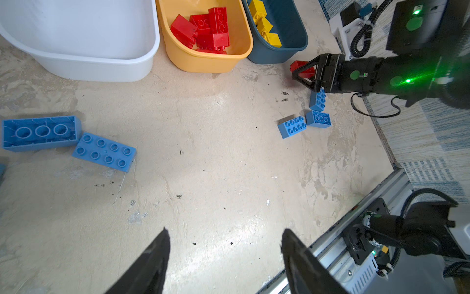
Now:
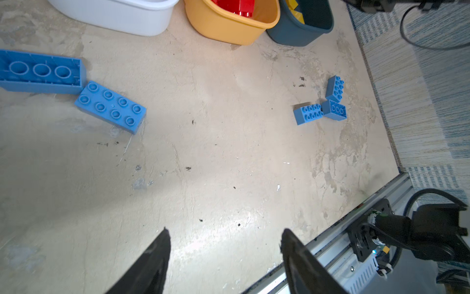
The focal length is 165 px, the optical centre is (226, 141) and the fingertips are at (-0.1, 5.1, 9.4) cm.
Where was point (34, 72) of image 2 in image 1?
[36, 134]
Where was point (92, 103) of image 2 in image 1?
[87, 152]
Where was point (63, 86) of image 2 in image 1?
[61, 142]
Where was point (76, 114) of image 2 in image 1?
[74, 162]
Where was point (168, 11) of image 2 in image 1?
[149, 61]
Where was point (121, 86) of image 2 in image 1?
[112, 131]
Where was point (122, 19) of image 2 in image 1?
[108, 74]
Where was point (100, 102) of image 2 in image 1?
[94, 151]
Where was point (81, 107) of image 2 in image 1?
[78, 157]
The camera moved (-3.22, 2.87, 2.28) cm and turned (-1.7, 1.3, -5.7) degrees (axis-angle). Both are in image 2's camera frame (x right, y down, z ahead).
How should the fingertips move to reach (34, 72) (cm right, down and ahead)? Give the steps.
In image 1: (36, 134)
Lens distortion: small, but non-square pixels can throw off triangulation
Estimated depth: about 16.9 cm
Right of the camera: about -19.7 cm
Down from the camera: about -6.7 cm
From the fingertips = (right, down, depth) - fingertips = (-19.7, -6.7, 16.9) - (-0.1, 5.1, 9.4) = (-19.6, -11.8, 7.5) cm
Between the fingers? no
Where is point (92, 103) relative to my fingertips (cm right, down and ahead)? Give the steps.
In image 1: (87, 152)
Lens distortion: small, but non-square pixels can throw off triangulation
Estimated depth: about 18.4 cm
Right of the camera: about -14.8 cm
Down from the camera: about -4.0 cm
From the fingertips = (right, down, depth) - fingertips = (-14.8, -4.0, 18.4) - (-0.1, 5.1, 9.4) = (-14.7, -9.1, 9.0) cm
Between the fingers? no
